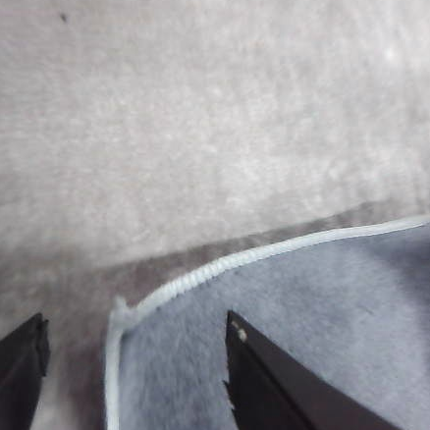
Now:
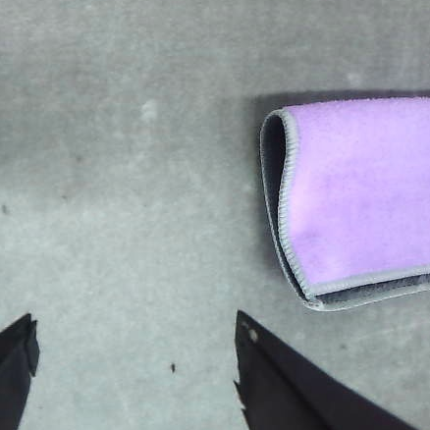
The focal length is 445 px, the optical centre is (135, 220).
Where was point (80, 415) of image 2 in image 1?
out of view
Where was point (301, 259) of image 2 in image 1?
out of view
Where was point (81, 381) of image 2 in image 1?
out of view
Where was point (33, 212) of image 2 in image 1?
out of view
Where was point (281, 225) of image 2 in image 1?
out of view
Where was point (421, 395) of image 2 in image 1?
out of view
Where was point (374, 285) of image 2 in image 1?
out of view
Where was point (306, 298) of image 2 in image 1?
out of view
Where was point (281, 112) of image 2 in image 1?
out of view
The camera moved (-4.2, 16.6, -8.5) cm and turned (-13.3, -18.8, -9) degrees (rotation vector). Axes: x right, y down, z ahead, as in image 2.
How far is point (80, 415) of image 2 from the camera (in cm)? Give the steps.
In image 1: out of view, so can't triangulate
Depth ≈ 23.5 cm
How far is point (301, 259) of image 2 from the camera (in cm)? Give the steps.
In image 1: out of view, so can't triangulate
Depth ≈ 23.8 cm
